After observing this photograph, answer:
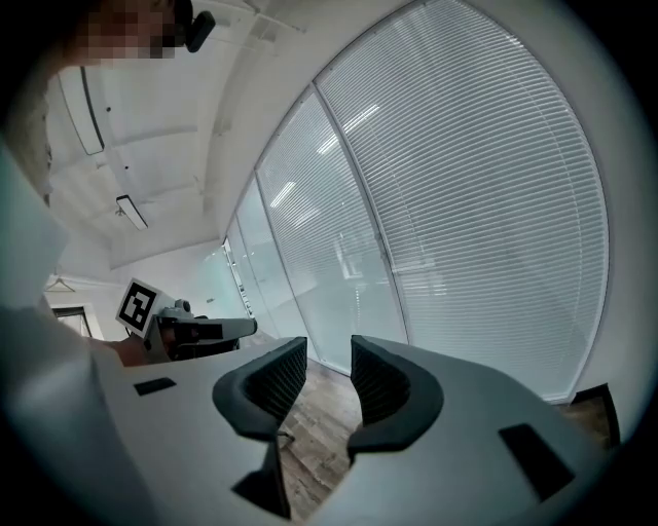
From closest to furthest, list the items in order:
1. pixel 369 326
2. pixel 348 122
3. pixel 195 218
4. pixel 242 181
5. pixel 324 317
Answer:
1. pixel 348 122
2. pixel 369 326
3. pixel 324 317
4. pixel 242 181
5. pixel 195 218

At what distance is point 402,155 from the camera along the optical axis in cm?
63.9

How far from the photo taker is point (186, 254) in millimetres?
3116

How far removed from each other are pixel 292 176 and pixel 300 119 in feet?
1.540

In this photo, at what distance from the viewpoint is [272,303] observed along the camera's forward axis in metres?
2.201

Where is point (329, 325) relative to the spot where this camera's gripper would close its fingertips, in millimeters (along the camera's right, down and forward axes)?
(20, 547, 1266)

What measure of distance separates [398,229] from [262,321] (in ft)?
10.215

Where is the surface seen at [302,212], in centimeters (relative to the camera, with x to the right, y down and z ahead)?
(-20.5, -39.3, 122.2)

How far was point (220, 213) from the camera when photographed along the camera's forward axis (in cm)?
250.4

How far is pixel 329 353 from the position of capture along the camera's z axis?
1.521 m

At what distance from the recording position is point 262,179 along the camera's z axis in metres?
1.533

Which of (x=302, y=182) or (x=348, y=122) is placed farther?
(x=302, y=182)

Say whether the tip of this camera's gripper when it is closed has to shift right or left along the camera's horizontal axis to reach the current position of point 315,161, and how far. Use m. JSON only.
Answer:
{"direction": "left", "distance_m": 0.085}

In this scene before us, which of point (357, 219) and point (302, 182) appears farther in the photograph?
point (302, 182)

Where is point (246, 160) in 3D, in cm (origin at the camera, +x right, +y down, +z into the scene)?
(-95.3, -116.3, 150.6)

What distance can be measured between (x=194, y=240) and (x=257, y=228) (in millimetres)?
2792

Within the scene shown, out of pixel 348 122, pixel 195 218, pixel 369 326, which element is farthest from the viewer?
pixel 195 218

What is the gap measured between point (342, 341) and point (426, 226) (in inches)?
45.39

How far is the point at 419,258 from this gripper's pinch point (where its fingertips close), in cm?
78.7

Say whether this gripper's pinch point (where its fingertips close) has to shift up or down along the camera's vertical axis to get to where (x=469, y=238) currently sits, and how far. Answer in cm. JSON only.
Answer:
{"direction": "up", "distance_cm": 14.9}

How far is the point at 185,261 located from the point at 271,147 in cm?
367.8

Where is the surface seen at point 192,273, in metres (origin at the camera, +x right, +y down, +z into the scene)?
(-3.374, 0.334, 3.152)

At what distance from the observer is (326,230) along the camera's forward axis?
3.614 ft

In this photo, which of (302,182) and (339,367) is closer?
(302,182)

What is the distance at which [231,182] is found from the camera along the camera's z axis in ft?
6.038

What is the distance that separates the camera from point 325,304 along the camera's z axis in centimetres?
133.4

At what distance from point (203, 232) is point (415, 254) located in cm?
416.9
